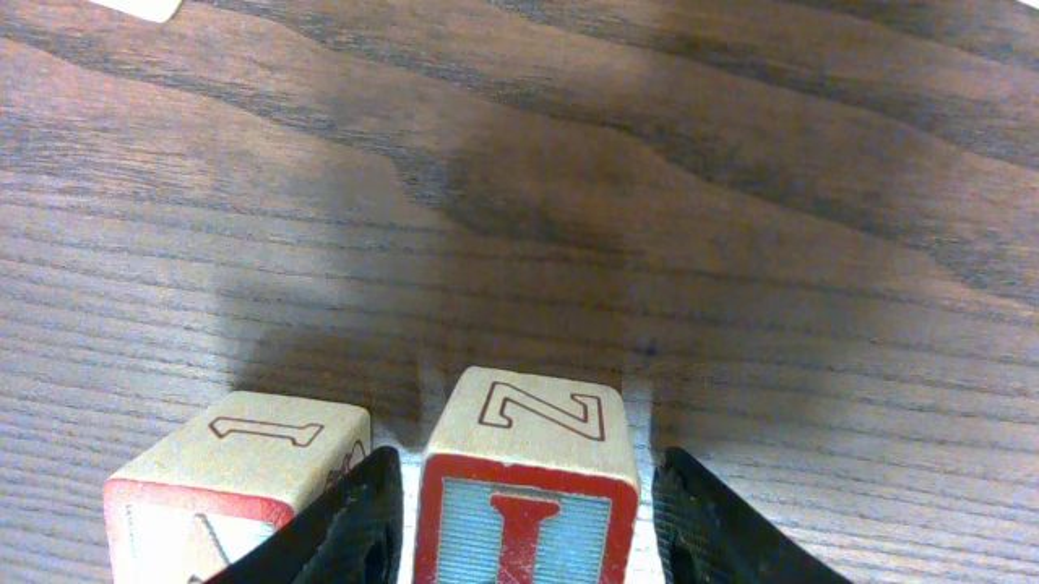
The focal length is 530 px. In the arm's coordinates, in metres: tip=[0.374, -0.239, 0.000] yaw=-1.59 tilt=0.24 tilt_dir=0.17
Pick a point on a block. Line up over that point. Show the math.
Block: at (528, 497)
Where the gripper would land: (518, 479)
Offset right in the image ≈ 0.003 m
Offset up in the image ≈ 0.011 m, ignoring height (the point only appears below the landing spot because of the viewpoint)
Image right, in the arm's axes = (cos(yaw), sin(yaw)) = (cos(-1.59), sin(-1.59)) = (-0.019, -1.000)
Image up, in the arm's axes = (-sin(yaw), cos(yaw)) = (1.000, -0.019)
Move = offset right × image right + offset up × image up = 0.003 × (-0.019, -1.000) + 0.011 × (1.000, -0.019) = (0.011, -0.003) m
New position = tip + move = (0.374, -0.239) + (0.011, -0.003) = (0.385, -0.242) m
Length of the move = √(0.011² + (-0.003)²) = 0.011 m
Already lined up (within 0.02 m)? 0.011 < 0.02, so yes
